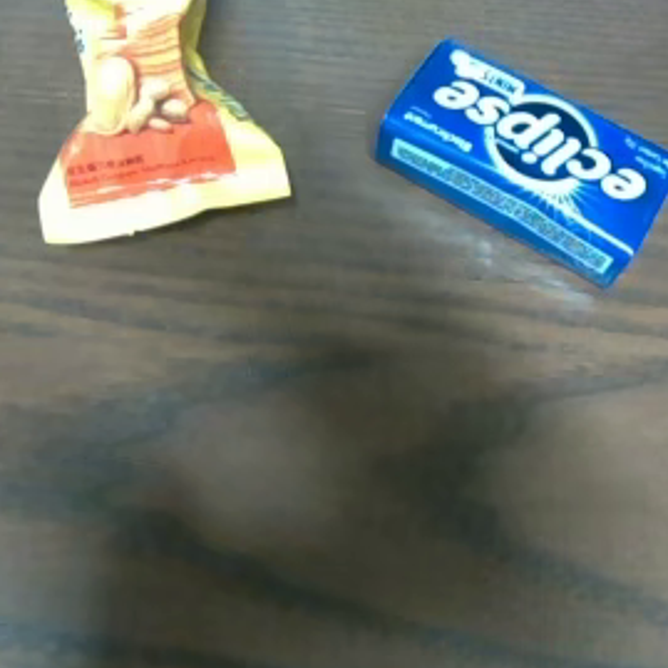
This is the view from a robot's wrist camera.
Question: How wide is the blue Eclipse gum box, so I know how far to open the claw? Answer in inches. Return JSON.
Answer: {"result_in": 1.5}

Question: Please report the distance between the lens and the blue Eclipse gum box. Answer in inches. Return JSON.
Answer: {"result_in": 8.5}

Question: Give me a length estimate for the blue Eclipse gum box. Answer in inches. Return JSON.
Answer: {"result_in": 3.0}

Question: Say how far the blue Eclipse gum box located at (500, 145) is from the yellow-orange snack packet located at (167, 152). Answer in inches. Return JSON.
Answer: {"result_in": 3.5}

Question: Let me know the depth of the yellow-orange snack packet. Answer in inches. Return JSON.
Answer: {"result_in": 8.3}

